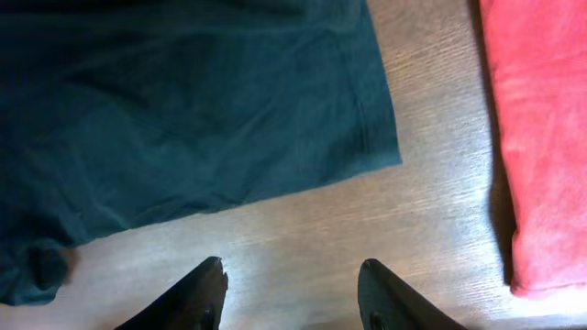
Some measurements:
[request] If the image is split into two equal columns numbered 0 and 1 from the left, which holds the cloth at <190, 106>, column 1 or column 0?
a) column 1
b) column 0
[reply] b
[request] To move the red garment at <535, 28> away from the middle of the image, do I slide it right or left?
a) right
b) left
[reply] a
